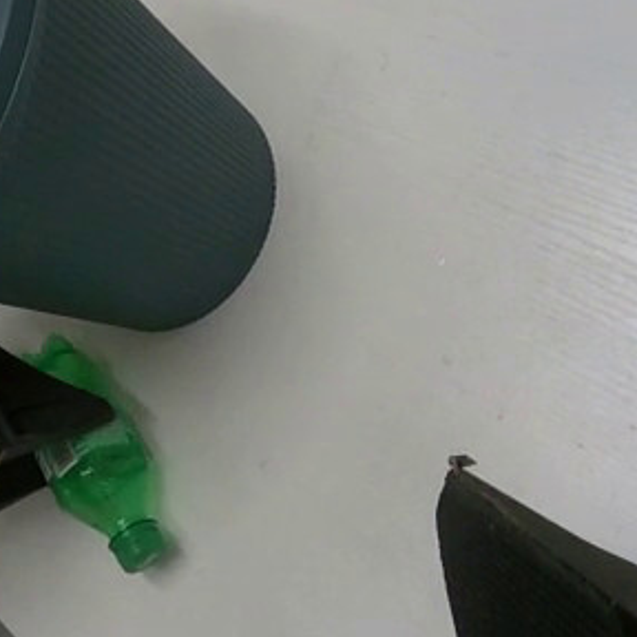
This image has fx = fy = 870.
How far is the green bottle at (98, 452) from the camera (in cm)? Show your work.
Physical size ~ 6.3 cm
Endpoints: (47, 477), (141, 432)
Size in pixels = sqrt((141 - 47)**2 + (477 - 432)**2) = 104 px
Depth = focal length * physical size / size in pixels = 870 * 6.3 / 104 = 52.7 cm
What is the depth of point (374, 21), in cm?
51.2
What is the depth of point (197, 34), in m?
0.586
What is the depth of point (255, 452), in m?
0.514
